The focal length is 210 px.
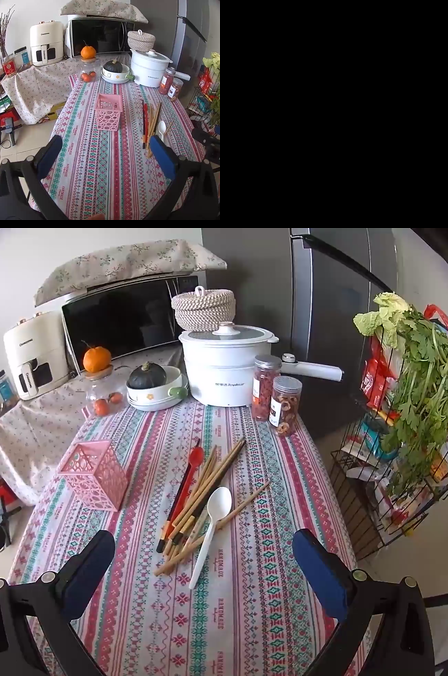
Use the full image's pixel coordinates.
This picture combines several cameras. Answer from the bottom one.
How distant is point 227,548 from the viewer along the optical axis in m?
0.271

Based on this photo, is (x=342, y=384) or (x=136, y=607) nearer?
(x=136, y=607)

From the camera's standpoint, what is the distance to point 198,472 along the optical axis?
1.256 feet

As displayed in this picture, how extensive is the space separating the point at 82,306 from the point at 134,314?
6.82 inches

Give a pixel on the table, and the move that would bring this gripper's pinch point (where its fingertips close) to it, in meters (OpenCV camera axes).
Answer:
(203,624), offset (-0.009, 0.156, 0.065)

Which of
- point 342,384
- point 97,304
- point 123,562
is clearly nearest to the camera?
point 123,562

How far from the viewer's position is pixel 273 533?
0.942ft

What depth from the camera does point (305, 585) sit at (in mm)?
221

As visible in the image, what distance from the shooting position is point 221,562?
0.255 m

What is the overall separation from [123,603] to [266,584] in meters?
0.192

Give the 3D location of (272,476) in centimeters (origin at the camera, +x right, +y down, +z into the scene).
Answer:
(8.5, 4.3, 36.8)

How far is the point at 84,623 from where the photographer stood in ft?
0.550

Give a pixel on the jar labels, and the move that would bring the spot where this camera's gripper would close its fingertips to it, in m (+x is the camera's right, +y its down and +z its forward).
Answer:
[276,409], offset (0.116, -0.134, 0.289)

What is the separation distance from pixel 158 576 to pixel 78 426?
68.4 cm

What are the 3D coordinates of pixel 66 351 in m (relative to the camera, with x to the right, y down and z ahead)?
(-0.545, -0.379, 0.542)

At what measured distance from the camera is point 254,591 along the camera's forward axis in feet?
0.737

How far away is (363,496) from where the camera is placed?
44.7 cm

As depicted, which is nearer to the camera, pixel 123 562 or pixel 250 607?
pixel 250 607

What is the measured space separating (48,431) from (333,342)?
106.3 centimetres
